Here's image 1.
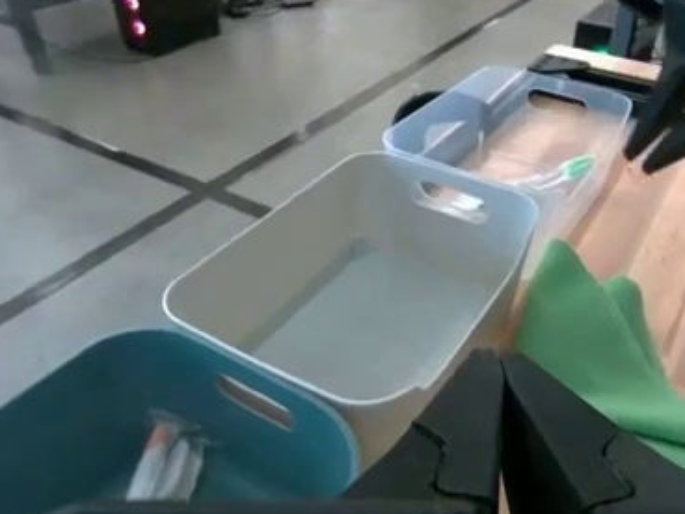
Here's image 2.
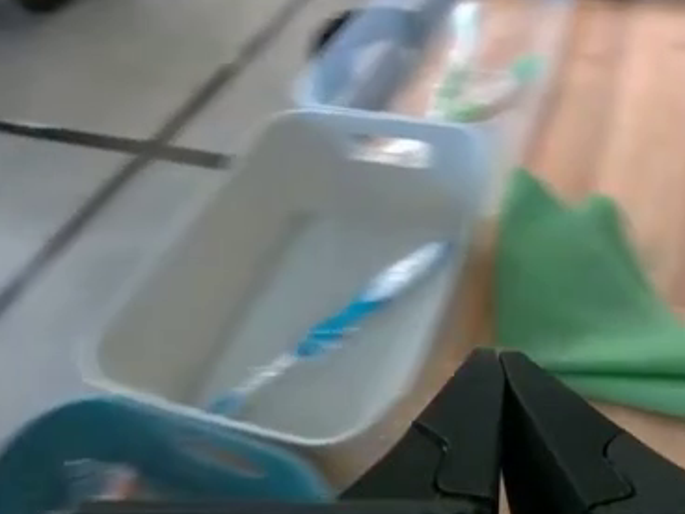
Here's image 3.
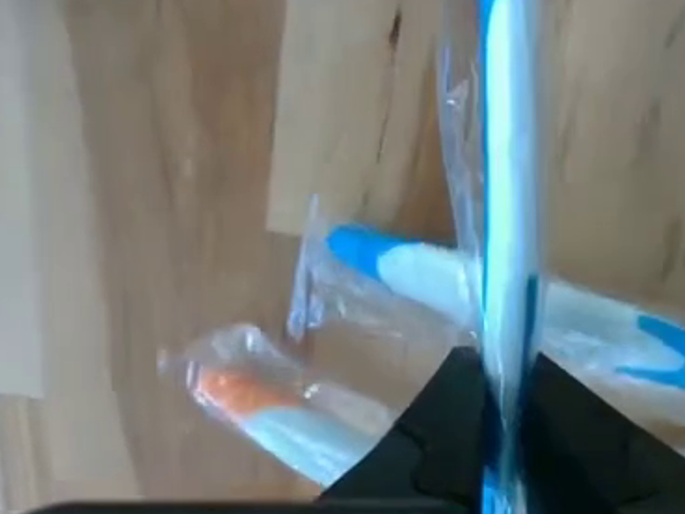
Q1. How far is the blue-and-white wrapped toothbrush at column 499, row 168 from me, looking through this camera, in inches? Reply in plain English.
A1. From the lens, the blue-and-white wrapped toothbrush at column 499, row 168 is about 4.1 in away.

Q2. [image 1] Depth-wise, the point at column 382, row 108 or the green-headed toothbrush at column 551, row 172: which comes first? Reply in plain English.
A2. Weighing the point at column 382, row 108 against the green-headed toothbrush at column 551, row 172 for camera distance, the nearer is the green-headed toothbrush at column 551, row 172.

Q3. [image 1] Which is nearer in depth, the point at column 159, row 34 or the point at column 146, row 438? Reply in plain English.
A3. Of the point at column 159, row 34 and the point at column 146, row 438, the shallower in depth is the point at column 146, row 438.

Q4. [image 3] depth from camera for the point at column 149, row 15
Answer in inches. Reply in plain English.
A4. The distance between the lens and the point at column 149, row 15 is 4.3 in.

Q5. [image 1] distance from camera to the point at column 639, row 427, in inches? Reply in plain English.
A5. The z-distance from the camera to the point at column 639, row 427 is 11.8 in.

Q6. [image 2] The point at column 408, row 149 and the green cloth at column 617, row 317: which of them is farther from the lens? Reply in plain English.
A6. Of the pair the point at column 408, row 149 and the green cloth at column 617, row 317, the one farther out is the point at column 408, row 149.

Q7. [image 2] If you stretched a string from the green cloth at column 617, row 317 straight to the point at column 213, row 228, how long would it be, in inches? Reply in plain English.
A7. The estimated distance from the point at column 213, row 228 to the green cloth at column 617, row 317 is 8.8 in.

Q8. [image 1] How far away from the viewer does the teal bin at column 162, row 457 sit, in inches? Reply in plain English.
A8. The teal bin at column 162, row 457 is at a depth of 12.3 in.

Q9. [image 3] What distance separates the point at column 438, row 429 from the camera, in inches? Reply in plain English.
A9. Along the camera's viewing axis, the point at column 438, row 429 is 2.9 in out.

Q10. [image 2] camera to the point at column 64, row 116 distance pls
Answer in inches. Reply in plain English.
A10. From where the picture was taken, the point at column 64, row 116 is about 98.4 in away.

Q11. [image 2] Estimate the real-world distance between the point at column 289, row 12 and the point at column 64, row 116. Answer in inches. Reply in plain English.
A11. Going straight from the point at column 289, row 12 to the point at column 64, row 116 covers 40.7 in.

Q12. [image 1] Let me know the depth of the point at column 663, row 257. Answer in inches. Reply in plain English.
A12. In camera coordinates, the point at column 663, row 257 has a depth of 17.3 in.

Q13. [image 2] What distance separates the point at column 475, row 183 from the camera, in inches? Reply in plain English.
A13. The camera sees the point at column 475, row 183 at a depth of 13.3 in.

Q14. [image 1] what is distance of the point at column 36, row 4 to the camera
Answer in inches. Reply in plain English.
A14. The point at column 36, row 4 lies at roughly 131.7 in from the camera.

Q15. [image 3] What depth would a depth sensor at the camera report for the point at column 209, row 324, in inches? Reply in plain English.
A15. The range from the camera to the point at column 209, row 324 is 5.0 in.

